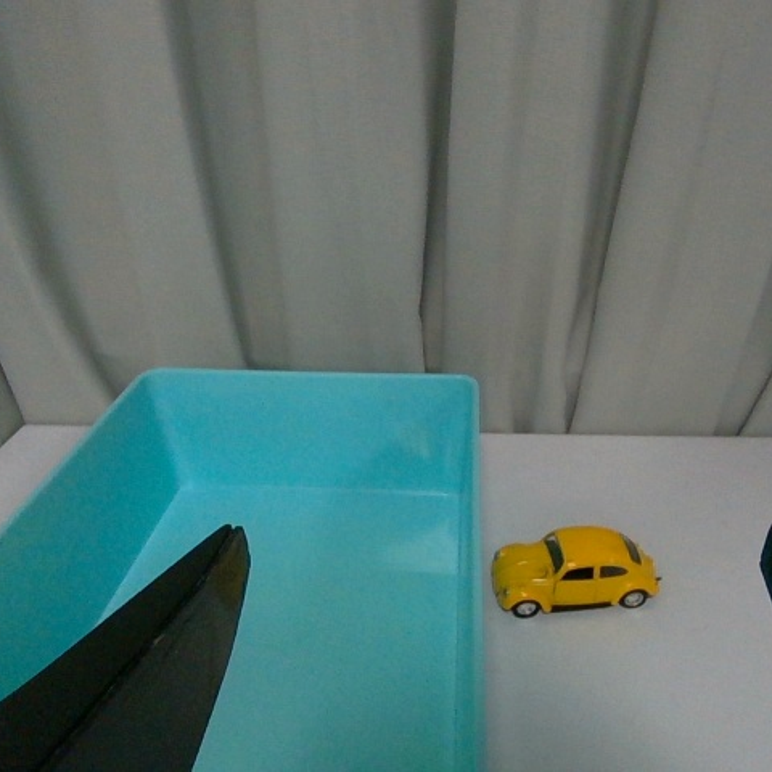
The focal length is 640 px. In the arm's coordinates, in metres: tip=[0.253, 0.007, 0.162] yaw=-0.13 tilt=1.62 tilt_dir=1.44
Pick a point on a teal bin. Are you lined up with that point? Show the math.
Teal bin: pixel (118, 531)
Where the gripper would land if it went straight down: below the image
Error right in the image ~ -0.211 m
Error up in the image ~ 0.248 m
Image right, in the arm's axes = (cos(yaw), sin(yaw)) = (cos(-0.13), sin(-0.13)) = (0.992, -0.130)
Image up, in the arm's axes = (-sin(yaw), cos(yaw)) = (0.130, 0.992)
Move = error right * image right + error up * image up = -0.211 * (0.992, -0.130) + 0.248 * (0.130, 0.992) = (-0.177, 0.273) m
New position = tip + move = (0.253, 0.007) + (-0.177, 0.273) = (0.076, 0.280) m
Distance to move = sqrt((-0.177)**2 + 0.273**2) = 0.325 m
Lined up (within 0.02 m)? 0.325 >= 0.02, so no
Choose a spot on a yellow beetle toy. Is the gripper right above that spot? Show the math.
Yellow beetle toy: pixel (573, 570)
Where the gripper would land if it went straight down: below the image
Error right in the image ~ 0.078 m
Error up in the image ~ 0.214 m
Image right, in the arm's axes = (cos(yaw), sin(yaw)) = (cos(-0.13), sin(-0.13)) = (0.992, -0.130)
Image up, in the arm's axes = (-sin(yaw), cos(yaw)) = (0.130, 0.992)
Move = error right * image right + error up * image up = 0.078 * (0.992, -0.130) + 0.214 * (0.130, 0.992) = (0.105, 0.202) m
New position = tip + move = (0.253, 0.007) + (0.105, 0.202) = (0.358, 0.209) m
Distance to move = sqrt(0.105**2 + 0.202**2) = 0.228 m
Lined up (within 0.02 m)? 0.228 >= 0.02, so no
